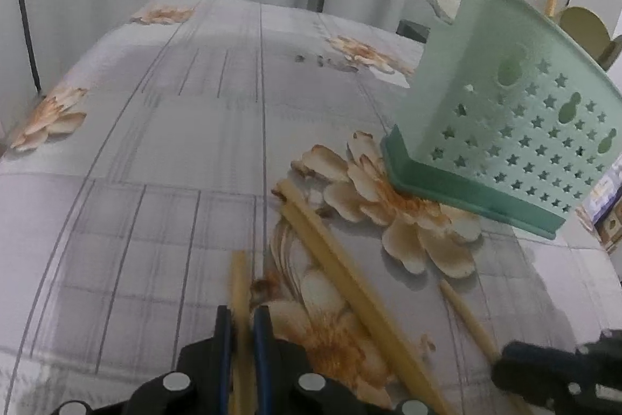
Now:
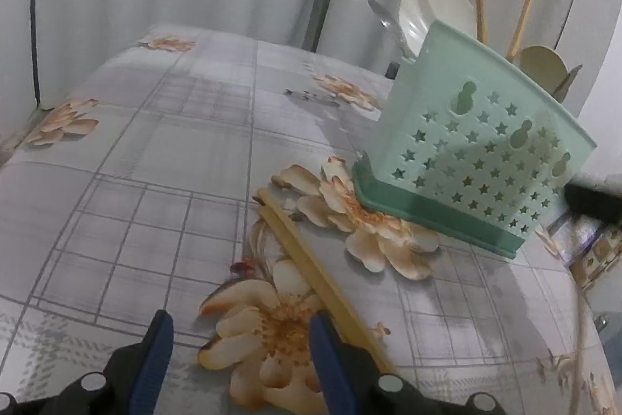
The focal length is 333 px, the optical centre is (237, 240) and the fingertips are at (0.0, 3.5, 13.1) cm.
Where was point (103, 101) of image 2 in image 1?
[92, 89]
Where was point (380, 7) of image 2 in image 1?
out of view
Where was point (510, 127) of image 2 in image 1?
[559, 100]
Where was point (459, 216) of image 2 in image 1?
[502, 198]
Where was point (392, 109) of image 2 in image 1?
[427, 79]
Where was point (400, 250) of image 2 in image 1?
[442, 242]
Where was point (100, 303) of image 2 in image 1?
[101, 346]
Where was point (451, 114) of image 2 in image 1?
[497, 85]
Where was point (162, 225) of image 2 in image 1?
[167, 238]
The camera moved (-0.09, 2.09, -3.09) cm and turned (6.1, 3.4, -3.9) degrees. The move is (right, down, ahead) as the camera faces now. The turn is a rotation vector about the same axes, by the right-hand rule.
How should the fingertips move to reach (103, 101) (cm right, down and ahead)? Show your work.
Same point in image 1: (92, 89)
Lens distortion: noticeable, but triangulation still works here
Without the rotation = (92, 89) rotated by (-6.1, -3.4, 3.9) degrees = (84, 117)
Shift in x = 84 - 103 = -19 px
Pixels from centre = 84 - 237 = -153 px
Depth = (focal length * move right - pixels from centre * move ahead) / shift = (333 * (-0.09) - (-153) * (-3.09)) / (-19) = (-29.97 - 472.77) / (-19) = -502.74 / (-19) = 26.5 cm
Right of the camera ≈ -12.1 cm
Down from the camera ≈ -12.6 cm
Offset = (right, down, depth) - fingertips = (-12.1, -12.6, 26.5) - (0.0, 3.5, 13.1) = (-12.1, -16.1, 13.4) cm
Between the fingers? no
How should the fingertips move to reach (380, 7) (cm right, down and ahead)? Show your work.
Same point in image 1: out of view, so can't triangulate
Depth by eye ≈ 18.1 cm
Right of the camera ≈ 10.5 cm
Down from the camera ≈ -16.9 cm
Offset = (right, down, depth) - fingertips = (10.5, -16.9, 18.1) - (0.0, 3.5, 13.1) = (10.5, -20.4, 5.0) cm
Between the fingers? no
